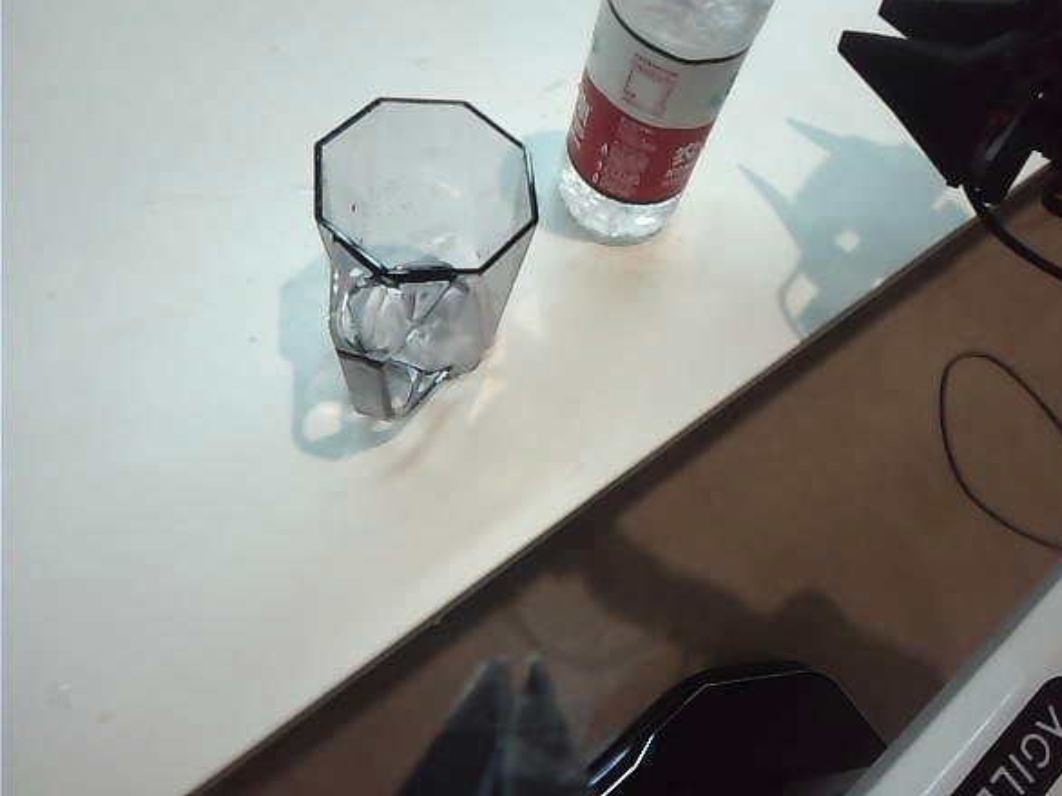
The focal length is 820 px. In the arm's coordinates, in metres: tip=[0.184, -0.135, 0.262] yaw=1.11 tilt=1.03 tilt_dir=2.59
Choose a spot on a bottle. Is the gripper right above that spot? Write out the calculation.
Bottle: pixel (658, 87)
Going straight down, the gripper lands at: (465, 790)
Gap right in the image ≈ 0.051 m
Gap up in the image ≈ 0.246 m
Image right, in the arm's axes = (cos(yaw), sin(yaw)) = (cos(1.11), sin(1.11)) = (0.445, 0.896)
Image up, in the arm's axes = (-sin(yaw), cos(yaw)) = (-0.896, 0.445)
Move = gap right × image right + gap up × image up = 0.051 × (0.445, 0.896) + 0.246 × (-0.896, 0.445) = (-0.198, 0.155) m
Goal = tip + move = (0.184, -0.135) + (-0.198, 0.155) = (-0.014, 0.020) m
Distance to move = √((-0.198)² + 0.155²) = 0.251 m
Lined up (within 0.02 m)? 0.251 ≥ 0.02, so no
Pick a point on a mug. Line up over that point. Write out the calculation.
Mug: pixel (421, 252)
Going straight down, the gripper lands at: (465, 790)
Gap right in the image ≈ -0.044 m
Gap up in the image ≈ 0.230 m
Image right, in the arm's axes = (cos(yaw), sin(yaw)) = (cos(1.11), sin(1.11)) = (0.445, 0.896)
Image up, in the arm's axes = (-sin(yaw), cos(yaw)) = (-0.896, 0.445)
Move = gap right × image right + gap up × image up = -0.044 × (0.445, 0.896) + 0.230 × (-0.896, 0.445) = (-0.226, 0.063) m
Goal = tip + move = (0.184, -0.135) + (-0.226, 0.063) = (-0.042, -0.072) m
Distance to move = √((-0.226)² + 0.063²) = 0.235 m
Lined up before the move (within 0.02 m)? 0.235 ≥ 0.02, so no
